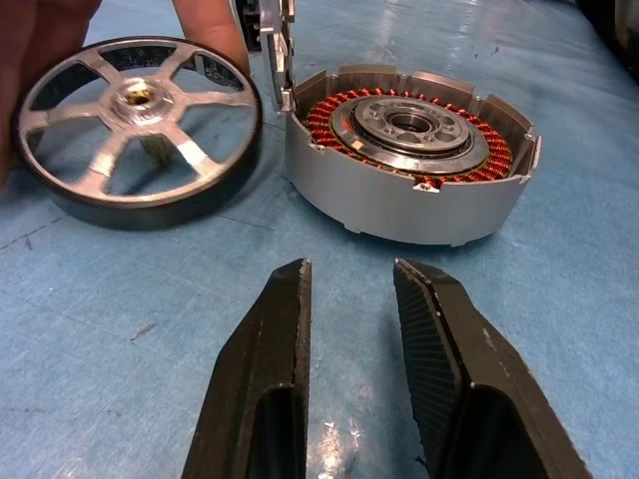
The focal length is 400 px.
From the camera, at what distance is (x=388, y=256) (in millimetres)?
136

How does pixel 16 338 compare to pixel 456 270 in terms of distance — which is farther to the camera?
pixel 456 270

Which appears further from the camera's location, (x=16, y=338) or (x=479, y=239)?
(x=479, y=239)

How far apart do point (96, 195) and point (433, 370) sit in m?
0.11

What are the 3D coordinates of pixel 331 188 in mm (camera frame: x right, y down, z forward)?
(3, -17, 124)

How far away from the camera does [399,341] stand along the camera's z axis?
0.11 metres

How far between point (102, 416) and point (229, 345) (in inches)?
1.86

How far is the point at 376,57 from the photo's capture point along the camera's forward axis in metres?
0.28

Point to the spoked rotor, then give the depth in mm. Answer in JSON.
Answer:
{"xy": [141, 129], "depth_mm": 132}

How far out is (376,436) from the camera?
0.09 metres

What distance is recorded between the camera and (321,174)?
124mm

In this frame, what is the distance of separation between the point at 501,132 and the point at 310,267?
115 mm

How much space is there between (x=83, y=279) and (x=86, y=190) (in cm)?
2.9

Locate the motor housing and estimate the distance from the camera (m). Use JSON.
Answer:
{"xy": [411, 159], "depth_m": 0.132}

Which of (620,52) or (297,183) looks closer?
(297,183)

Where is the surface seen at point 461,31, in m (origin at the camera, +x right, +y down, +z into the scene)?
(0.129, -0.195, 0.355)

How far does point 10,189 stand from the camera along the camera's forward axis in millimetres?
136

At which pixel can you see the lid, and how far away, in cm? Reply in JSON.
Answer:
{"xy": [275, 51], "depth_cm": 10.3}

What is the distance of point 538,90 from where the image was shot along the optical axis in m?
0.27

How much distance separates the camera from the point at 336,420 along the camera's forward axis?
0.310 feet
